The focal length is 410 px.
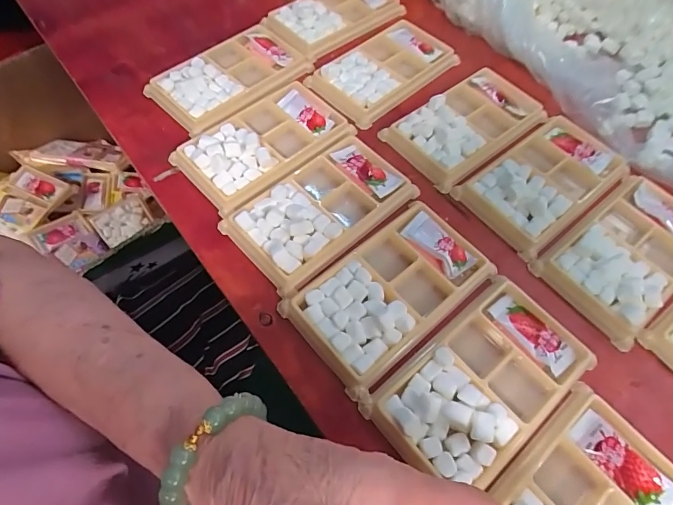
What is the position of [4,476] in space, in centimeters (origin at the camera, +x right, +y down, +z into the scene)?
(-14.5, 9.8, 17.8)

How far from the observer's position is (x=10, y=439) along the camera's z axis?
0.19m

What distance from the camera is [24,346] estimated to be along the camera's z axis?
0.21 metres

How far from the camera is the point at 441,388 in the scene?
0.24 m

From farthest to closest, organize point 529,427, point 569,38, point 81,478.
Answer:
point 569,38 > point 529,427 > point 81,478

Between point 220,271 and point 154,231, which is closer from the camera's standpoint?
point 220,271

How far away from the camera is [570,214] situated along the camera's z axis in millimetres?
316

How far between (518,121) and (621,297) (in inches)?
6.66

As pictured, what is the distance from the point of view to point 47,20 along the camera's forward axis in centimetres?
41.1

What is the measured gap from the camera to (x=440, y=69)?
401 millimetres

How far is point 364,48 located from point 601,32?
251 millimetres

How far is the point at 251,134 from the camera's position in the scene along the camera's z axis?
332 mm

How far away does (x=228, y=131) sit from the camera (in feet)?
1.11

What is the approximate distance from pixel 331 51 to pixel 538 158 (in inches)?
8.62

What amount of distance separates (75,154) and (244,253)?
490mm

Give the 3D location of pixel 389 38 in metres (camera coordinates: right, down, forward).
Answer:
(0.054, -0.216, 0.413)

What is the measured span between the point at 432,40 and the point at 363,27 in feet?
0.24

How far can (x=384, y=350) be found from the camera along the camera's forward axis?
0.26m

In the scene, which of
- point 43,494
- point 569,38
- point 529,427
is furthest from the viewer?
point 569,38

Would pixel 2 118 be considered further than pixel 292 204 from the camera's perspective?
Yes

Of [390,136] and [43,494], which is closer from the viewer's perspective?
[43,494]

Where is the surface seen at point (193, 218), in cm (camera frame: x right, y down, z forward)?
(-11.0, -2.6, 31.2)

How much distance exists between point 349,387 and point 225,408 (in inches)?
3.93
